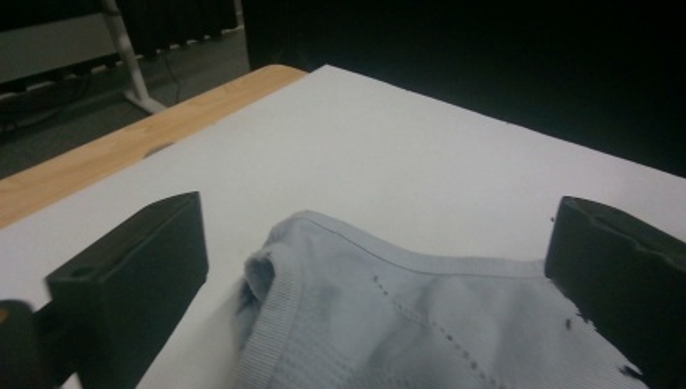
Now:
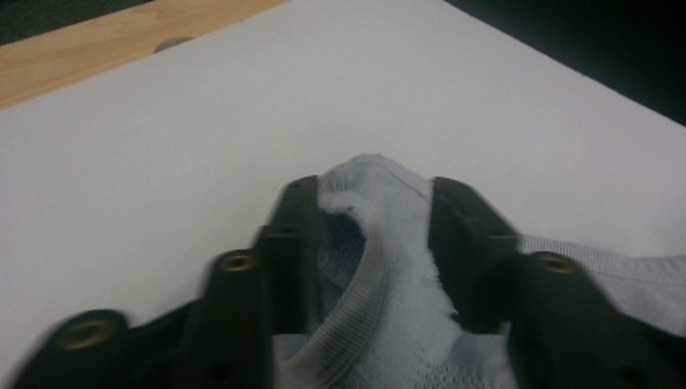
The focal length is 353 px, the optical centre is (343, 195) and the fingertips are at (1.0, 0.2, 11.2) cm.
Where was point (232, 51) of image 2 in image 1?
[205, 148]
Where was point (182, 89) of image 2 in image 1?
[163, 184]
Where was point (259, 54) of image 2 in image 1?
[227, 146]
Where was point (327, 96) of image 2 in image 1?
[283, 171]
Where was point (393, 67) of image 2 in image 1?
[340, 140]
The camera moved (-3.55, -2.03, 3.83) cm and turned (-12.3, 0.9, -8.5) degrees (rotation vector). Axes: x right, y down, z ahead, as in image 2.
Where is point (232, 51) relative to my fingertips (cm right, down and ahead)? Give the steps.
Same point in image 1: (205, 148)
Lens distortion: small
Corrected for the turn = (205, 148) rotated by (12.3, -0.9, 8.5) degrees = (205, 45)
Parallax in x = 205 - 232 = -27 px
Pixels from centre = 205 - 343 = -138 px
Depth = (focal length × move right - pixels from centre × move ahead) / parallax = (353 × (-3.55) - (-138) × 3.83) / (-27) = (-1253.15 - (-528.54)) / (-27) = -724.61 / (-27) = 26.8 cm
Right of the camera ≈ -8.5 cm
Down from the camera ≈ -11.0 cm
From the fingertips = (right, down, depth) - fingertips = (-8.5, -11.0, 26.8) - (1.0, 0.2, 11.2) = (-9.5, -11.2, 15.6) cm
Between the fingers? no
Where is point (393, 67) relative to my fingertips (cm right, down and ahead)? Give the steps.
Same point in image 1: (340, 140)
Lens distortion: small
Corrected for the turn = (340, 140) rotated by (12.3, -0.9, 8.5) degrees = (349, 58)
Parallax in x = 349 - 393 = -44 px
Pixels from centre = 349 - 343 = 6 px
Depth = (focal length × move right - pixels from centre × move ahead) / parallax = (353 × (-3.55) - 6 × 3.83) / (-44) = (-1253.15 - 22.98) / (-44) = -1276.13 / (-44) = 29.0 cm
Right of the camera = (x - centre x) × depth / focal length = (393 - 343) × 29.0 / 353 = 4.1 cm
Down from the camera = (y - centre y) × depth / focal length = (67 - 195) × 29.0 / 353 = -10.5 cm
From the fingertips = (right, down, depth) - fingertips = (4.1, -10.5, 29.0) - (1.0, 0.2, 11.2) = (3.1, -10.7, 17.8) cm
Between the fingers? no
